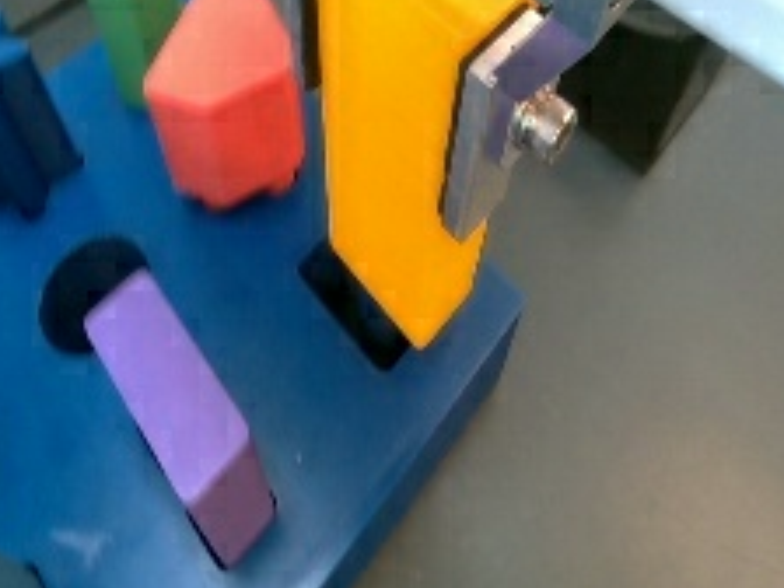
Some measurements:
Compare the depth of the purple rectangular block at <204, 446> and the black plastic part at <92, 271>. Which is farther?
The black plastic part.

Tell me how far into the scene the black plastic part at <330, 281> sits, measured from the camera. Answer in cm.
25.0 cm.

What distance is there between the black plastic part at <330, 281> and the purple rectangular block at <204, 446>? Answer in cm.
11.9 cm.

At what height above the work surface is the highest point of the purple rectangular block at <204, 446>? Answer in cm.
10.1 cm.

